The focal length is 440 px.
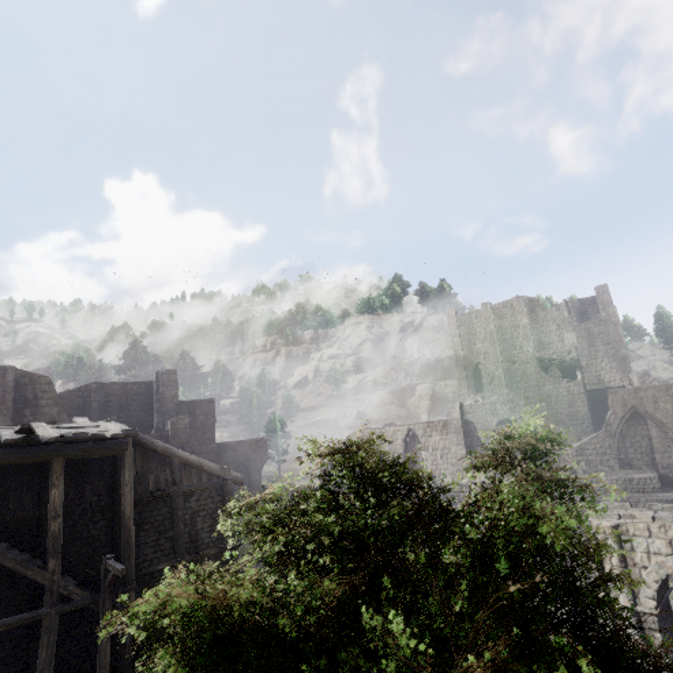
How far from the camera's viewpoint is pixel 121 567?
47.8ft

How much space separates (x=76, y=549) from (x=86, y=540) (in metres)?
0.40

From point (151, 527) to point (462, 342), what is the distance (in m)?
47.7

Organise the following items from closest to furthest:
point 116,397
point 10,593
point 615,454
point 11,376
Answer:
point 10,593 → point 11,376 → point 615,454 → point 116,397

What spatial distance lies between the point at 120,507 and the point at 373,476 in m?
15.5

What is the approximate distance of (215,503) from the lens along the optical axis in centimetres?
2184

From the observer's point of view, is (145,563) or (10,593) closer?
(10,593)

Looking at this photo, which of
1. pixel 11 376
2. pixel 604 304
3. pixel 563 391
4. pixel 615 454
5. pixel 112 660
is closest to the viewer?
pixel 112 660

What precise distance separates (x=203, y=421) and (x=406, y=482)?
41.4 meters

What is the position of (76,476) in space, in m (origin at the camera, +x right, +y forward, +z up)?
(-10.30, 18.65, -5.49)

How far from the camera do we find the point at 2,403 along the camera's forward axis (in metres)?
27.8

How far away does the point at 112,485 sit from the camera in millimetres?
19354

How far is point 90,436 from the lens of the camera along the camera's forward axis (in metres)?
17.1

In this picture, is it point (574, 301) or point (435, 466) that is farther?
point (574, 301)

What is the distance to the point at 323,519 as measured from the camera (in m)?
7.12

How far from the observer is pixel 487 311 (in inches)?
2275

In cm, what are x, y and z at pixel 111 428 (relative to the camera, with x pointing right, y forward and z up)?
(-872, 1796, -350)

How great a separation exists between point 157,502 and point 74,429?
518 centimetres

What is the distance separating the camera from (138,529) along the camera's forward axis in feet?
64.4

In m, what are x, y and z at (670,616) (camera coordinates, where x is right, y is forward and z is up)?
(12.25, 15.80, -10.15)

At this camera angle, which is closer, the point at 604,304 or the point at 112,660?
the point at 112,660

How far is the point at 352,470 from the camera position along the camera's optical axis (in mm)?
7146

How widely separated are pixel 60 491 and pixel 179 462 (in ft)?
17.7
